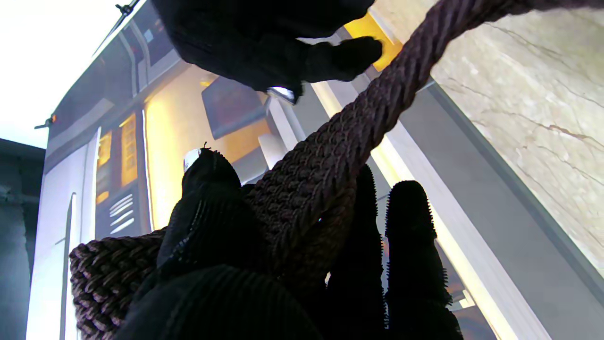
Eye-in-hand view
Operator: From where the camera stands, is the spot at pixel (562, 119) or the spot at pixel (551, 265) closer? Return JSON.
Robot: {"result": "spot at pixel (562, 119)"}
Operator: How much distance separates the camera from the spot at pixel (175, 92), in cm? Return JSON.
Robot: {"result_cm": 71.2}
Operator: Which one's further back, the spot at pixel (209, 111) or the spot at pixel (487, 88)? Return JSON.
Robot: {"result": "spot at pixel (209, 111)"}
Operator: In this picture, how far from the camera is the spot at pixel (62, 50), in cm? Return JSON.
Robot: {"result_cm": 92.8}
Operator: Is the spot at pixel (452, 149) more than 94 cm from where the picture was taken? Return JSON.
Robot: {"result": false}
Operator: The spot at pixel (487, 88) to the spot at pixel (551, 265), how far, in cm? Return JSON.
Robot: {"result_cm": 23.4}
